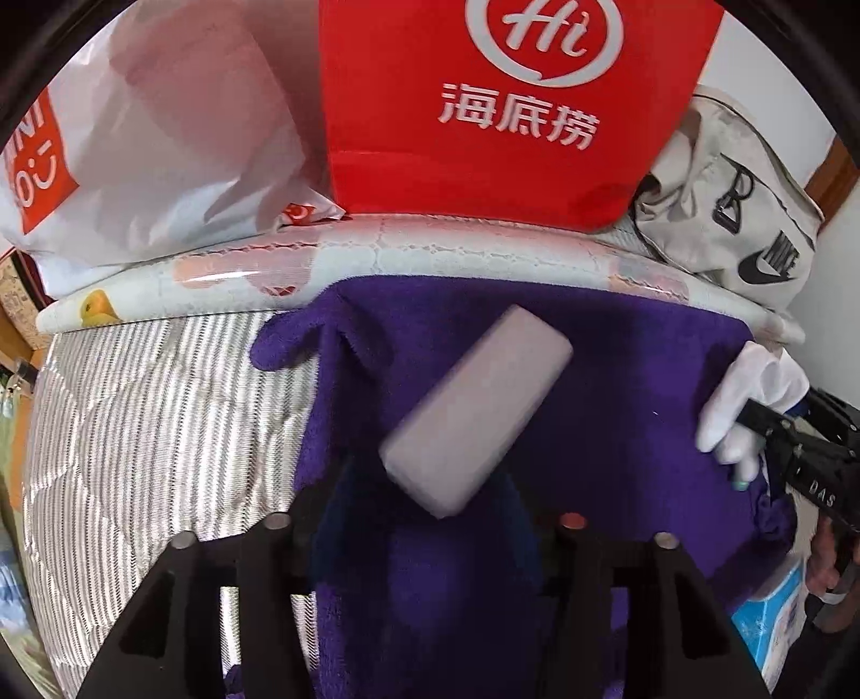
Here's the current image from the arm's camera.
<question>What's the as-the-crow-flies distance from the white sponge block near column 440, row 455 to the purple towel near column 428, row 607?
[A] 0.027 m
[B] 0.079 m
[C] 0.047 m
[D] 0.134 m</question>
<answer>[B] 0.079 m</answer>
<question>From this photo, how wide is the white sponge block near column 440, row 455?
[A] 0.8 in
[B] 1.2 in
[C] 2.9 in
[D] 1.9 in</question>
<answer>[B] 1.2 in</answer>
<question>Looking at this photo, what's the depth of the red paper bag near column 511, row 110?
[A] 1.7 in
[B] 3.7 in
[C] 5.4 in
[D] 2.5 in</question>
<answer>[C] 5.4 in</answer>
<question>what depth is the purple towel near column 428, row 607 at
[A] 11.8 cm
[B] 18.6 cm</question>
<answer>[A] 11.8 cm</answer>
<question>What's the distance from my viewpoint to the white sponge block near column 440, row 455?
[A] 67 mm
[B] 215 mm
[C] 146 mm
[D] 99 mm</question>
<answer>[D] 99 mm</answer>
